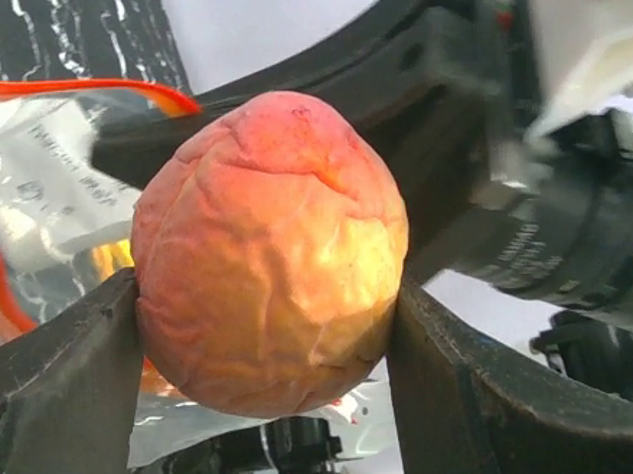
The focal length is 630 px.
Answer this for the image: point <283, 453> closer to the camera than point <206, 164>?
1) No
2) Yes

1

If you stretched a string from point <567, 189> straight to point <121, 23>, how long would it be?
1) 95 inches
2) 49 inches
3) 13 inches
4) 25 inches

4

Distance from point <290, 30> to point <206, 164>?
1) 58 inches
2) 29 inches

2

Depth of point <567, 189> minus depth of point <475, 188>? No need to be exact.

1 inch.

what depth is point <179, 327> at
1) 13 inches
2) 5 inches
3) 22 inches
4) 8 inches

2

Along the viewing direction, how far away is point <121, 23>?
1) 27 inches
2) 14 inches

1

